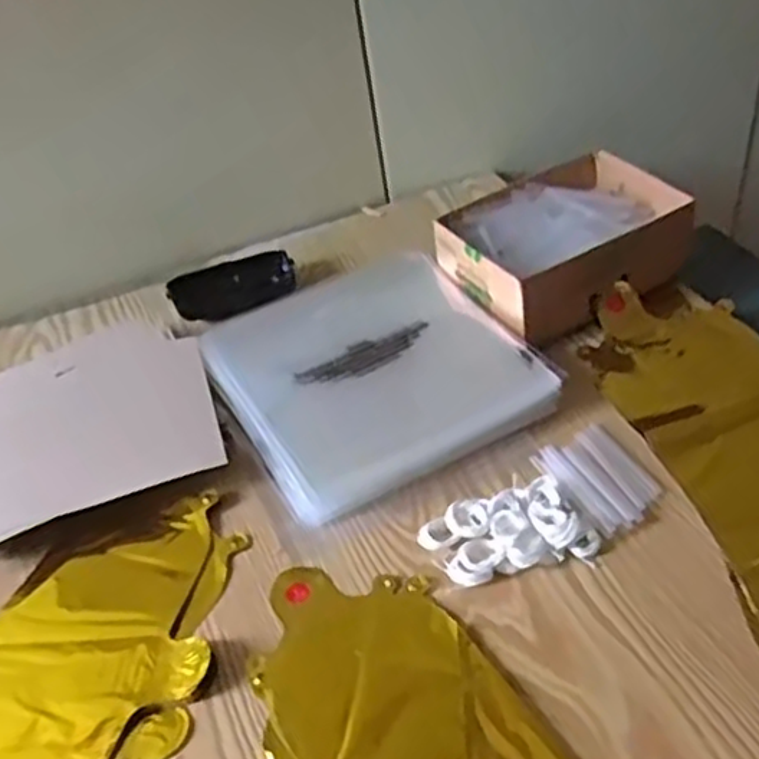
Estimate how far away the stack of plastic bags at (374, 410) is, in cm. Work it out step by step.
Opposite edges: (280, 493), (549, 361)
Physical size ≈ 23.5 cm
Size in the image = √((549 - 280)² + (493 - 361)²) = 300 px
Focal length ≈ 840 px
Distance = focal length × physical size / size in the image = 840 × 23.5 / 300 = 65.8 cm
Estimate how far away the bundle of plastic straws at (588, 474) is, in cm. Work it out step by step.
Opposite edges: (553, 445), (634, 526)
Physical size ≈ 7.9 cm
Size in the image = √((634 - 553)² + (526 - 445)²) = 115 px
Distance = focal length × physical size / size in the image = 840 × 7.9 / 115 = 57.7 cm
